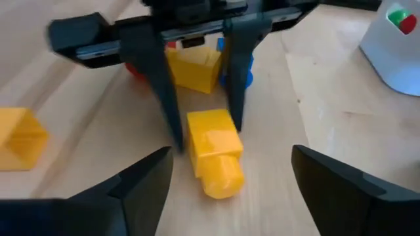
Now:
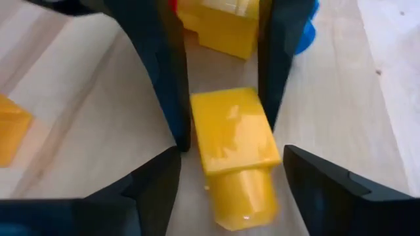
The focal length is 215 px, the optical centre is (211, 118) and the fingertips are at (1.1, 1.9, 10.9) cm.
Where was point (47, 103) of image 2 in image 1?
[61, 125]
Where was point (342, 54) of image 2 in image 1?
[275, 89]
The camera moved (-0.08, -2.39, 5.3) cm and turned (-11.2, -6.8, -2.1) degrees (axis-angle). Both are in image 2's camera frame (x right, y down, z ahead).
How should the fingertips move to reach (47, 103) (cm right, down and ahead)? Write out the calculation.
In image 1: (61, 125)
Lens distortion: small
With the camera's turn undone = (61, 125) rotated by (11.2, 6.8, 2.1) degrees = (95, 79)
Shift in x = 95 - 47 = 48 px
Pixels from centre = 95 - 211 = -116 px
Depth = (focal length · move right - pixels from centre · move ahead) / shift = (215 · (-0.08) - (-116) · 5.3) / 48 = (-17.2 - (-614.8)) / 48 = 597.6 / 48 = 12.5 cm
Right of the camera = (x - centre x) · depth / focal length = (47 - 211) · 12.5 / 215 = -9.5 cm
Down from the camera = (y - centre y) · depth / focal length = (103 - 118) · 12.5 / 215 = -0.9 cm
Offset = (right, down, depth) - fingertips = (-9.5, -0.9, 12.5) - (1.1, 1.9, 10.9) = (-10.6, -2.8, 1.6) cm
Between the fingers? no
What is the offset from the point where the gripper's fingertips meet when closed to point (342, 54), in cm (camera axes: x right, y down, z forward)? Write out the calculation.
In image 1: (275, 89)
Lens distortion: small
With the camera's turn undone = (275, 89) rotated by (11.2, 6.8, 2.1) degrees = (310, 45)
Shift in x = 310 - 342 = -32 px
Pixels from centre = 310 - 211 = 99 px
Depth = (focal length · move right - pixels from centre · move ahead) / shift = (215 · (-0.08) - 99 · 5.3) / (-32) = (-17.2 - 524.7) / (-32) = -541.9 / (-32) = 16.9 cm
Right of the camera ≈ 10.5 cm
Down from the camera ≈ -5.2 cm
Offset = (right, down, depth) - fingertips = (10.5, -5.2, 16.9) - (1.1, 1.9, 10.9) = (9.4, -7.1, 6.0) cm
Between the fingers? no
